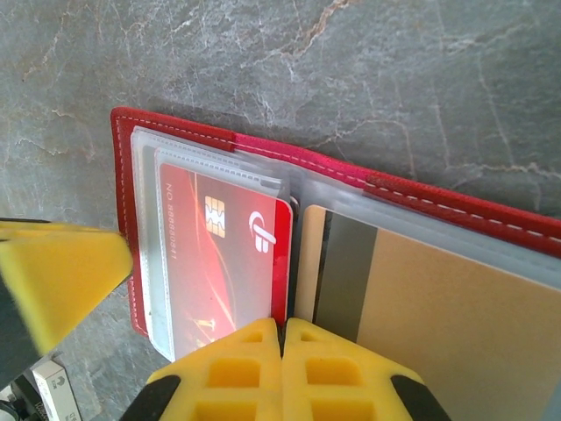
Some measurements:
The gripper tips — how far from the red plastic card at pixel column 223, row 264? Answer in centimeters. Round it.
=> 3 cm
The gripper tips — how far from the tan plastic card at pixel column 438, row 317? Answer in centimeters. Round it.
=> 4 cm
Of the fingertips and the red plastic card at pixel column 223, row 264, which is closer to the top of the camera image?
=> the red plastic card at pixel column 223, row 264
